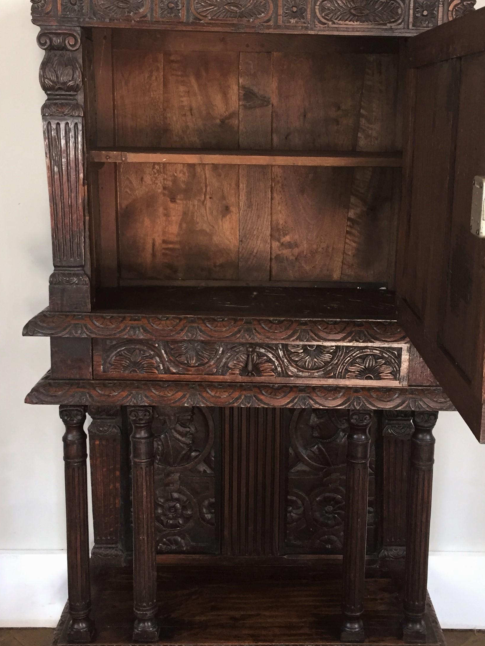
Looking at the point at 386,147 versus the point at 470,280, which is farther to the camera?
the point at 386,147

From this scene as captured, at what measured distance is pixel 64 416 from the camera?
158 centimetres

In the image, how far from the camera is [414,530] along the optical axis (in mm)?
1641

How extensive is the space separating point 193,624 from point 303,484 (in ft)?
1.45

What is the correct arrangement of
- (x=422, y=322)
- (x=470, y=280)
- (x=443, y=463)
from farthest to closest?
(x=443, y=463), (x=422, y=322), (x=470, y=280)

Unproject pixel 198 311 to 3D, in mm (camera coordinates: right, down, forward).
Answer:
(-94, -24, 1537)

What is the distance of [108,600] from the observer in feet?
5.99

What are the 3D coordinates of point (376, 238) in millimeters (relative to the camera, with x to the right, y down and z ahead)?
(334, -210, 1764)

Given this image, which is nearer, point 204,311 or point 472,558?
point 204,311

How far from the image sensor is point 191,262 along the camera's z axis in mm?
1812

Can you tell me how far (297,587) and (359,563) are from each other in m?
0.27

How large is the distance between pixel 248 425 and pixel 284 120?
780 millimetres

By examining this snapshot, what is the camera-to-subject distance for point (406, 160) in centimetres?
154

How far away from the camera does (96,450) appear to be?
74.9 inches

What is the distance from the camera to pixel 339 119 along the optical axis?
5.65 ft

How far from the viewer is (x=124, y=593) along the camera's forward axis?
1.85m

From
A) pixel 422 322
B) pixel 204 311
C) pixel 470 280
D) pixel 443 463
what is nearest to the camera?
pixel 470 280

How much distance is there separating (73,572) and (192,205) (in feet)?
2.96

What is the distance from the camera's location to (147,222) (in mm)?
1780

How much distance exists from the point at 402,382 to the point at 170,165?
30.2 inches

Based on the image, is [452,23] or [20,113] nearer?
[452,23]

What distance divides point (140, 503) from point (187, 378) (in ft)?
1.06

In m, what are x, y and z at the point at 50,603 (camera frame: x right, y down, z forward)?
(-0.54, 0.79, 2.09)
